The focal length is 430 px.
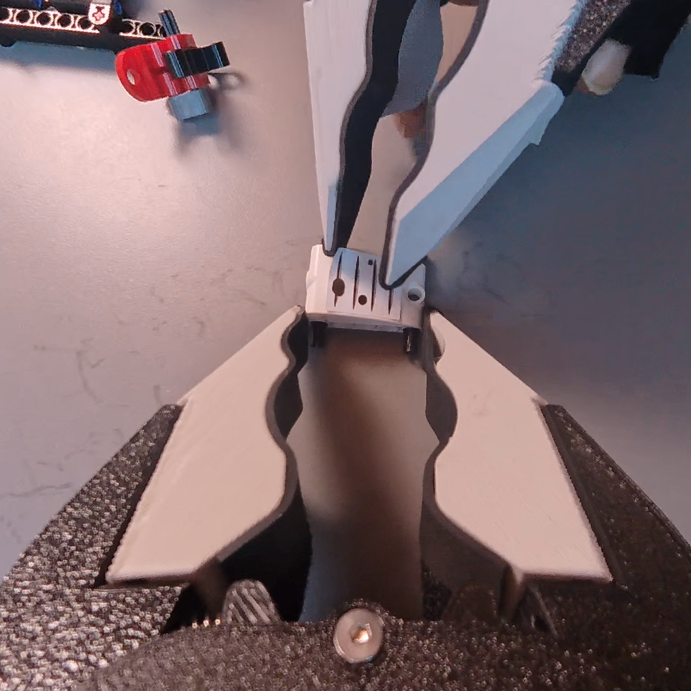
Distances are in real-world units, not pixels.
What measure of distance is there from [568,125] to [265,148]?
0.121 metres

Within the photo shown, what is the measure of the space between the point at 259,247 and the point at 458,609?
0.138m

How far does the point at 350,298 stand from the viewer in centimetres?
14.2

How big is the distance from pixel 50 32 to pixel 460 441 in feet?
0.714

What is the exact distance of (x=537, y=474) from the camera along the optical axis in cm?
7.6

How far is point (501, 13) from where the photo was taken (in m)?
0.092

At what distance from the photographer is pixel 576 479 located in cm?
7.4

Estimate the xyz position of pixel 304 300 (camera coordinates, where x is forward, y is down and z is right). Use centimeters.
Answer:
(15.9, -1.6, -1.4)

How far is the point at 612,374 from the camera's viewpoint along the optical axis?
14.6cm

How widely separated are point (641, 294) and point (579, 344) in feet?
0.102

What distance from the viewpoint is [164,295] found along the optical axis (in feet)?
0.530

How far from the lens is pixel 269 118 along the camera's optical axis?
0.585 feet

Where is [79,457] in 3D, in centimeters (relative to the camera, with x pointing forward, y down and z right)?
(14.8, 3.7, -8.7)

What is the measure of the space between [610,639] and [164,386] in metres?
0.141

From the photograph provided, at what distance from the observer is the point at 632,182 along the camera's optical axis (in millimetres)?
164

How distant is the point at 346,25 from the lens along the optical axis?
0.362 ft

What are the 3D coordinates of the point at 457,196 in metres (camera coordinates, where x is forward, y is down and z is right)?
(0.111, -0.038, 0.029)
